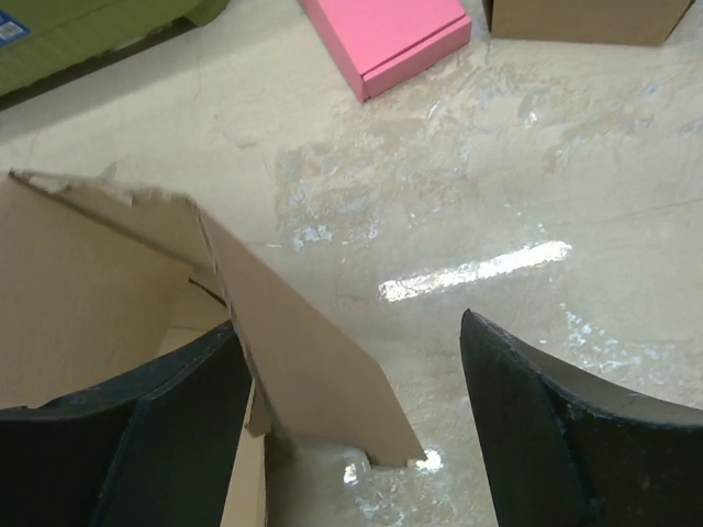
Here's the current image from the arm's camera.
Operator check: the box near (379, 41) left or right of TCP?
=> right
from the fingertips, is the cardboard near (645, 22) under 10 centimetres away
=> No.
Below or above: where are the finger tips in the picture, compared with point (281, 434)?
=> Above.
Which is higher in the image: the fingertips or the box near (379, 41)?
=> The box near (379, 41).
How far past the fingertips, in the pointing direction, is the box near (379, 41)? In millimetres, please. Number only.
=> 226
